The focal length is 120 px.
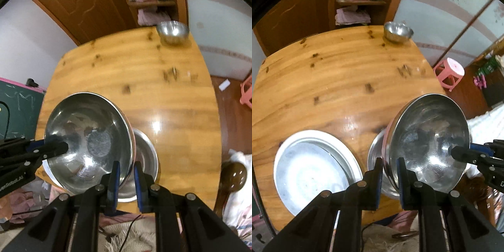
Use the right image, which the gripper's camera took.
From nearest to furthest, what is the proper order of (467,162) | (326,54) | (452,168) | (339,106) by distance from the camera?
(467,162), (452,168), (339,106), (326,54)

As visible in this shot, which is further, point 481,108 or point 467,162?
point 481,108

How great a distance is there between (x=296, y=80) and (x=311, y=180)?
0.896 feet

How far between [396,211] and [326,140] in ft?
0.74

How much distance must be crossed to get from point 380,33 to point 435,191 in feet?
1.70

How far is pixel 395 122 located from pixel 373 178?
0.06 m

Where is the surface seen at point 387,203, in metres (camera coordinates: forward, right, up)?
(0.229, 0.019, -0.176)

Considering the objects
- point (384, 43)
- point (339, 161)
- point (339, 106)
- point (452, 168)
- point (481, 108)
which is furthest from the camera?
point (481, 108)

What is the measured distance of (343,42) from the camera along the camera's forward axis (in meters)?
0.33

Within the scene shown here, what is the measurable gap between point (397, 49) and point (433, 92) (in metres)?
0.20

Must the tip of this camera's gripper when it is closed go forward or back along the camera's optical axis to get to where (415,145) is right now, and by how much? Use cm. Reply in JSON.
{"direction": "forward", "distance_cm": 2.5}

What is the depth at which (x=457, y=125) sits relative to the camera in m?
0.14

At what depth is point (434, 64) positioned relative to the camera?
49.11 inches

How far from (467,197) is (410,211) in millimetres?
375

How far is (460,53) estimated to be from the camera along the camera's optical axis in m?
1.02

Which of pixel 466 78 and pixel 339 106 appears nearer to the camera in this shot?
pixel 339 106

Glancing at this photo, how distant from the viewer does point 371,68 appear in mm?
313

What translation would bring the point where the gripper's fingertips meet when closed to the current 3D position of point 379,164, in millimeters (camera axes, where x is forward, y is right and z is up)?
(-22, -10, 5)

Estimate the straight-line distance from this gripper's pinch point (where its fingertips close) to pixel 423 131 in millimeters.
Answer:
65

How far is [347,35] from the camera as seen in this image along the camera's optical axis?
34.6 cm

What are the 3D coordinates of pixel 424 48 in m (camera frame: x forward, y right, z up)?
(0.915, 0.430, 0.769)

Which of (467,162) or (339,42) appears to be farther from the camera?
(339,42)

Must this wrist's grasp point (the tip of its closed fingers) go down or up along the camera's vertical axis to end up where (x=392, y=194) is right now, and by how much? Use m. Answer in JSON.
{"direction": "down", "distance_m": 0.083}

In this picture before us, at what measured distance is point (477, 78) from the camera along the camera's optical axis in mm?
1394

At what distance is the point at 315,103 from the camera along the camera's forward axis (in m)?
0.26

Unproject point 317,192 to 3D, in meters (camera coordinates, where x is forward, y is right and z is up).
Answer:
(0.201, -0.133, -0.139)

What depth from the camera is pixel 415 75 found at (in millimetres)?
330
